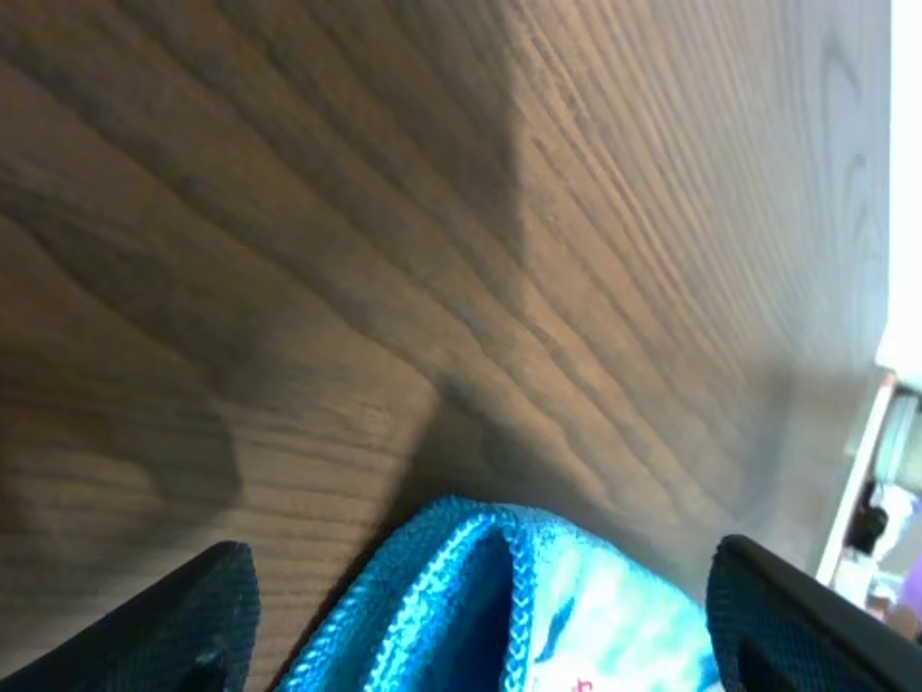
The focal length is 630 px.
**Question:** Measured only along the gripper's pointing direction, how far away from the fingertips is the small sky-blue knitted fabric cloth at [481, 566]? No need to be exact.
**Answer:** Approx. 3 centimeters.

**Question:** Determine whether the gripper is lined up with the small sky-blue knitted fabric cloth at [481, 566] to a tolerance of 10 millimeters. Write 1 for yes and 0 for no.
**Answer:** 0

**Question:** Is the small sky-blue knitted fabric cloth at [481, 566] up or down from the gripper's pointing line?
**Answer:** Down.

